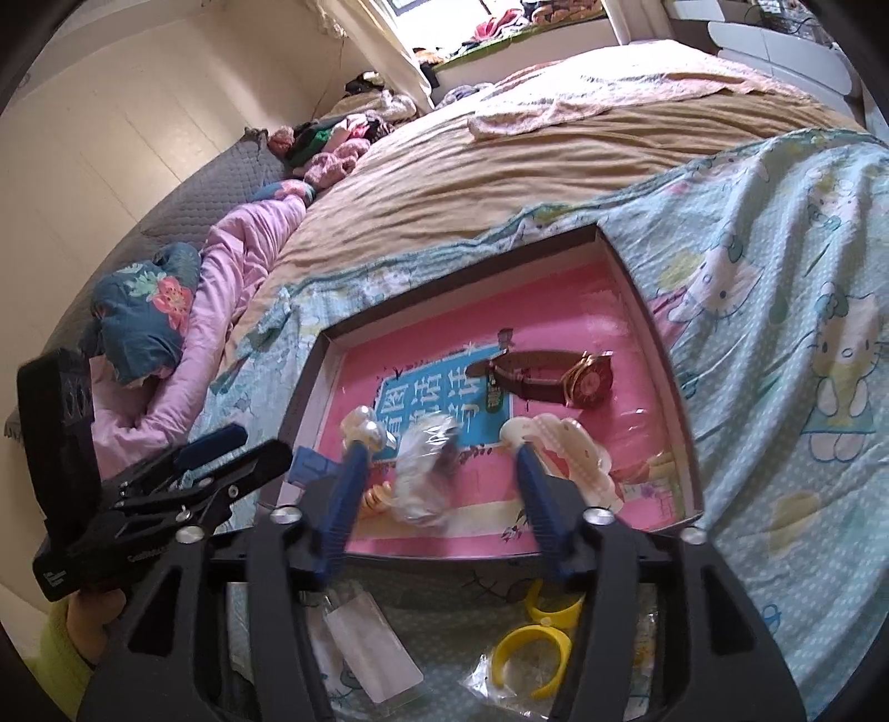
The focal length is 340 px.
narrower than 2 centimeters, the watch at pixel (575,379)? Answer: Nope
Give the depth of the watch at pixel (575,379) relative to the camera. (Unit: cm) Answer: ~17.8 centimeters
